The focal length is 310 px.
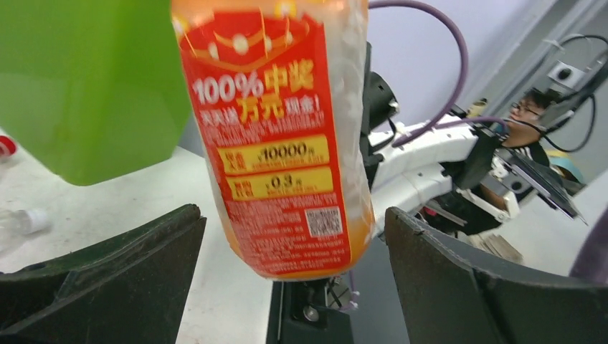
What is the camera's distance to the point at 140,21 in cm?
38.5

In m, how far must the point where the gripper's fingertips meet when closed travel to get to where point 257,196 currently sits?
0.04

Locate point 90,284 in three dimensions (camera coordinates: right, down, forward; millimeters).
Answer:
(-49, 25, 71)

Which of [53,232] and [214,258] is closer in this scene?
[53,232]

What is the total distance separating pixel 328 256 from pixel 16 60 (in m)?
0.57

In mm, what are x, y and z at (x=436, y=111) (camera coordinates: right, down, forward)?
(316, -152, 728)

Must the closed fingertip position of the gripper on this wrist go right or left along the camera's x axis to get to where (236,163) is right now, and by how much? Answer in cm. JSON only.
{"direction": "left", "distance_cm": 1.8}

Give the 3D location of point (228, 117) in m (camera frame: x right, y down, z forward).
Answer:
(-0.024, -0.019, 0.102)

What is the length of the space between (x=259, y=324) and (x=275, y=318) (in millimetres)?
35

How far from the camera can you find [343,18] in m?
0.10

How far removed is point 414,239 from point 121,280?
3.62 inches

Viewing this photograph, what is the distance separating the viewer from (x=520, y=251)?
255.7 centimetres

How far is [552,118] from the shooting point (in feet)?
2.09

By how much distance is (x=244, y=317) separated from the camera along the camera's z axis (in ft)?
1.57

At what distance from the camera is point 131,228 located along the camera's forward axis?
1.638ft

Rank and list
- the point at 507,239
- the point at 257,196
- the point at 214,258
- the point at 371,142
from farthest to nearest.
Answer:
1. the point at 507,239
2. the point at 214,258
3. the point at 371,142
4. the point at 257,196

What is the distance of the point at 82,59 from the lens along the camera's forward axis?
0.40 metres

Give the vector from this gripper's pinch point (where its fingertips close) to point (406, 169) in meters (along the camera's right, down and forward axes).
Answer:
(0.149, -0.026, 0.279)

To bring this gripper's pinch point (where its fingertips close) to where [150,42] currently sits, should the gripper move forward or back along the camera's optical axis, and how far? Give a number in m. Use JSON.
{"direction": "forward", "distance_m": 0.270}

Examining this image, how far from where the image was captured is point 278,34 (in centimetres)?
9.3

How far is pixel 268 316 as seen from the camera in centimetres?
50.4

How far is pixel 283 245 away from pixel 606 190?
117.34 inches

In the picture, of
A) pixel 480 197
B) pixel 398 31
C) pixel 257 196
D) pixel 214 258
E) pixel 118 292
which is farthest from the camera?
pixel 480 197

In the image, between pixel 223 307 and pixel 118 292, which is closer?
pixel 118 292

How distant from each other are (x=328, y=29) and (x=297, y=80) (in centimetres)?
1.8

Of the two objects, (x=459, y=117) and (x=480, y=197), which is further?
(x=480, y=197)

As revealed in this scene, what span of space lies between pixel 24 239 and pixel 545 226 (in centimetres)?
312.2
